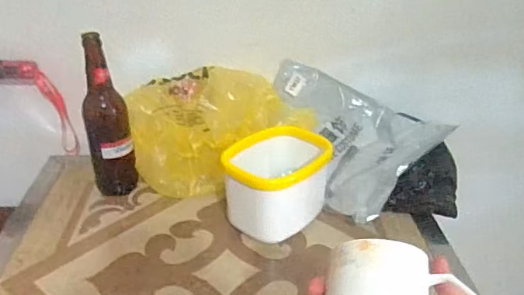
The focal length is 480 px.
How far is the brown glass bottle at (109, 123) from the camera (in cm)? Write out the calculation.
Edges: (88, 31), (122, 196)
Physical size ~ 25.2 cm
Size in pixels = sqrt((122 - 88)**2 + (196 - 31)**2) = 168 px
Distance = focal length * physical size / size in pixels = 480 * 25.2 / 168 = 72.0 cm
